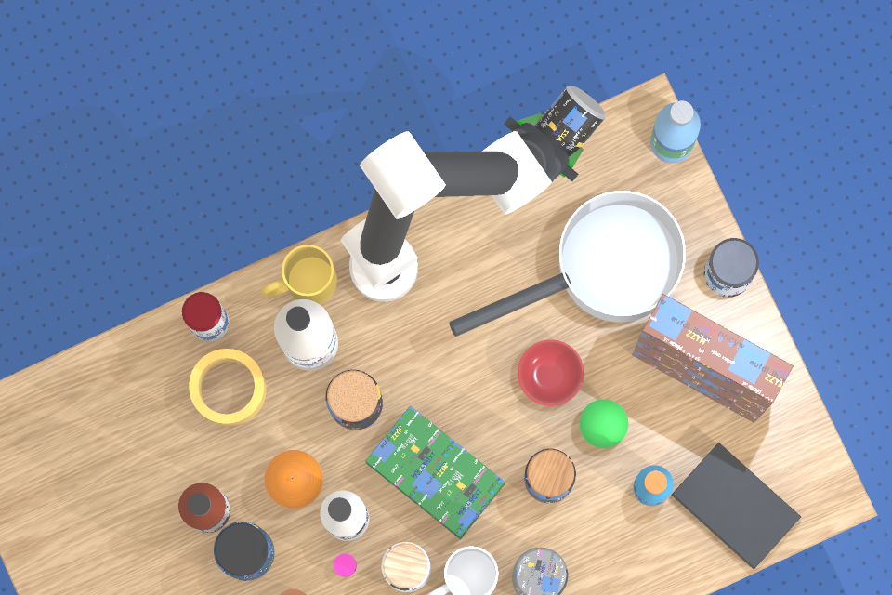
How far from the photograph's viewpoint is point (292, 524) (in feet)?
14.602

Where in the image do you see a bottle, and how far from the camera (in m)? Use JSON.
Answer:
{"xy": [204, 508], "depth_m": 4.316}

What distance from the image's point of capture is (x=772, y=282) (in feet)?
16.819

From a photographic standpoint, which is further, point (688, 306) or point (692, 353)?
point (688, 306)

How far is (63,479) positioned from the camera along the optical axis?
4.462m

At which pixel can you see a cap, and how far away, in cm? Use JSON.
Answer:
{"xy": [345, 565], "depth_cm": 442.0}

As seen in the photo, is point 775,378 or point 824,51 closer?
point 775,378

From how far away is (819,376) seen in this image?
5108mm

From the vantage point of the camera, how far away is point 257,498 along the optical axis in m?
4.455

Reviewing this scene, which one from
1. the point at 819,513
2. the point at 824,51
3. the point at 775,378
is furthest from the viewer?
the point at 824,51

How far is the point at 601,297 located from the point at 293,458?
47.8cm

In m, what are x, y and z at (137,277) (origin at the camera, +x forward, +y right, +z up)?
(5.140, -0.484, 0.031)

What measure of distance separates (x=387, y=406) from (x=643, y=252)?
0.408 metres

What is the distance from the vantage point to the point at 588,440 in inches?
173.78

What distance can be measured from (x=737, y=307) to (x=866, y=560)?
2.479 ft

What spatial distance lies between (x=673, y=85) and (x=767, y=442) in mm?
890

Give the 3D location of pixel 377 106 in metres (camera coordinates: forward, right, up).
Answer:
(5.168, -0.108, 0.301)

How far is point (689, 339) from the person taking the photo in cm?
416.9

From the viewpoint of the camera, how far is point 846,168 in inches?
202.62
